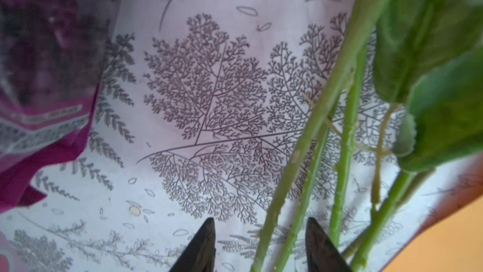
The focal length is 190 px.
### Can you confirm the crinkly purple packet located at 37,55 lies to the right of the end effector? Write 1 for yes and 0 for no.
0

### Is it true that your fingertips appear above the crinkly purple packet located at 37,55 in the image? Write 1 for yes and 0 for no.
0

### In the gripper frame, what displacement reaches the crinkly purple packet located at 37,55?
left 7.5 cm, up 7.6 cm and forward 0.7 cm

